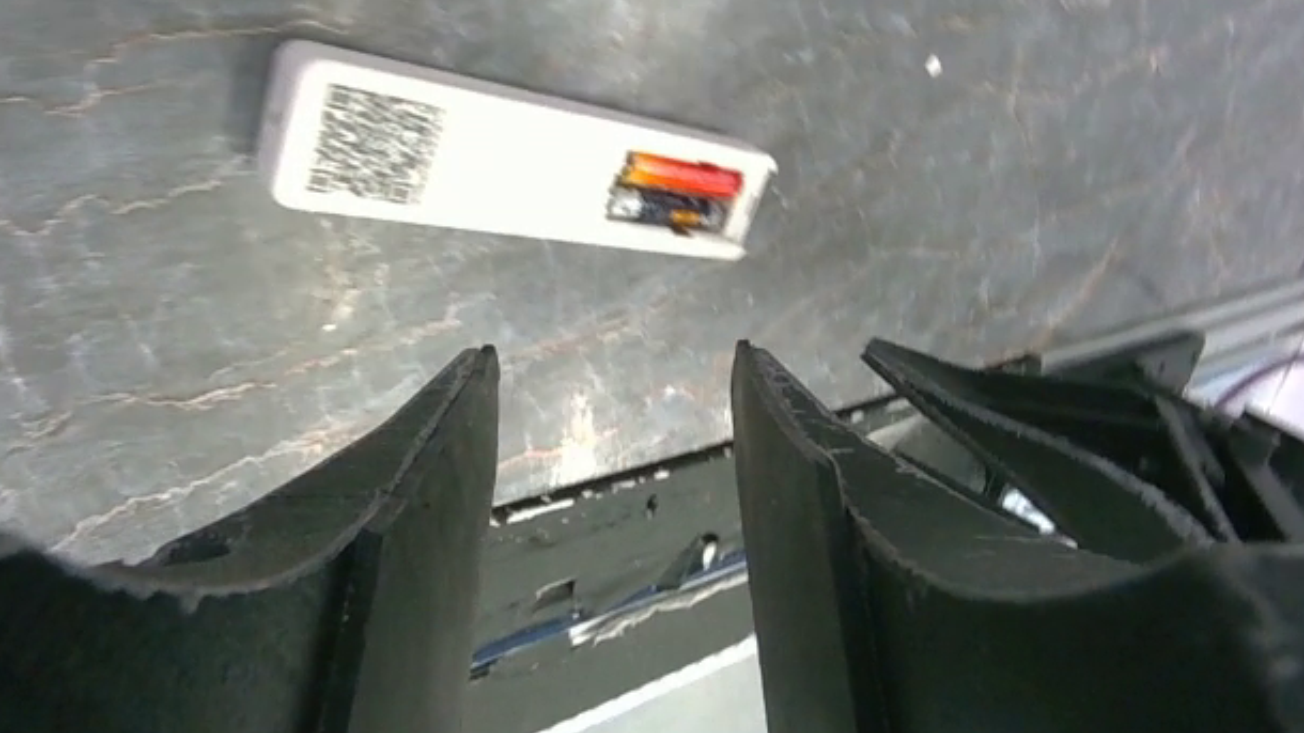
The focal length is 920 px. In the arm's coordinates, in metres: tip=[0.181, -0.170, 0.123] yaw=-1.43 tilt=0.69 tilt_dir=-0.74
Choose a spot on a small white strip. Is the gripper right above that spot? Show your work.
Small white strip: at (697, 669)
Going straight down, the gripper lands at: (405, 190)
Gap right in the image ≈ 0.117 m
Gap up in the image ≈ -0.269 m
Image right, in the arm's axes = (cos(yaw), sin(yaw)) = (cos(-1.43), sin(-1.43)) = (0.140, -0.990)
Image up, in the arm's axes = (-sin(yaw), cos(yaw)) = (0.990, 0.140)
Move = gap right × image right + gap up × image up = 0.117 × (0.140, -0.990) + (-0.269) × (0.990, 0.140) = (-0.250, -0.153) m
Target = tip + move = (0.181, -0.170) + (-0.250, -0.153) = (-0.069, -0.323) m
Length of the move = √((-0.250)² + (-0.153)²) = 0.293 m
Lined up (within 0.02 m)? 0.293 ≥ 0.02, so no
